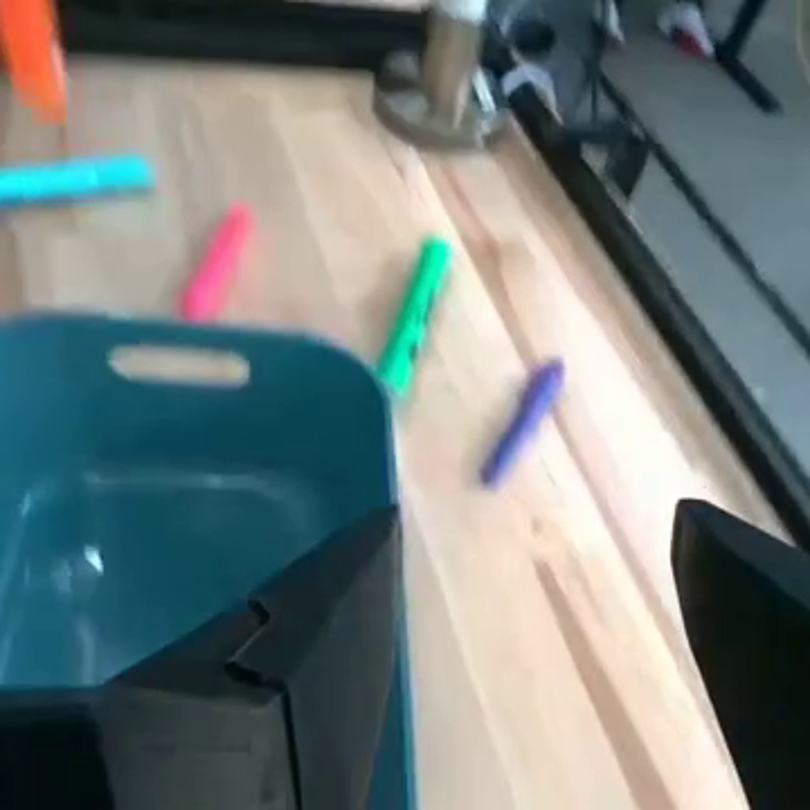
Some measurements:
Prompt: From the tips of the fingers, how far forward along the approach axis is the green marker @ column 430, row 268, in centimetres?
Response: 31.0 centimetres.

Prompt: By how much should the gripper move forward to bring its tips level with the purple marker @ column 545, row 383, in centimetres?
Response: 26.5 centimetres.

Prompt: Left of the end effector or right of it, where's the green marker @ column 430, row 268?
Response: Left.

